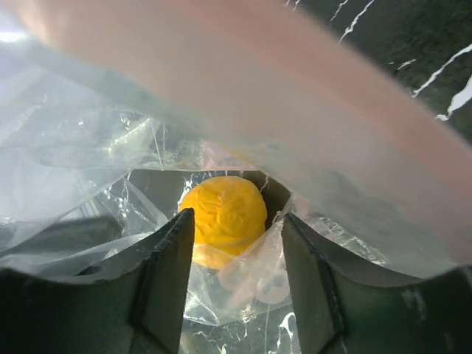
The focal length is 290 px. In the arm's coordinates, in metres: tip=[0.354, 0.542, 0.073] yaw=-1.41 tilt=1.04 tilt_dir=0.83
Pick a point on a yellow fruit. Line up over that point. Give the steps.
Yellow fruit: at (228, 204)
Going straight down, the gripper lands at: (297, 202)
Error right in the picture: about -0.021 m
Error up in the picture: about 0.001 m
Picture right, in the arm's axes = (cos(yaw), sin(yaw)) = (cos(-1.41), sin(-1.41)) = (0.160, -0.987)
Picture up, in the arm's axes = (-sin(yaw), cos(yaw)) = (0.987, 0.160)
Move = error right * picture right + error up * picture up = -0.021 * (0.160, -0.987) + 0.001 * (0.987, 0.160) = (-0.002, 0.021) m
Goal = tip + move = (0.354, 0.542) + (-0.002, 0.021) = (0.352, 0.563) m
Distance to move = sqrt((-0.002)^2 + 0.021^2) = 0.021 m
Lined up before the move (within 0.02 m)? 0.021 >= 0.02, so no
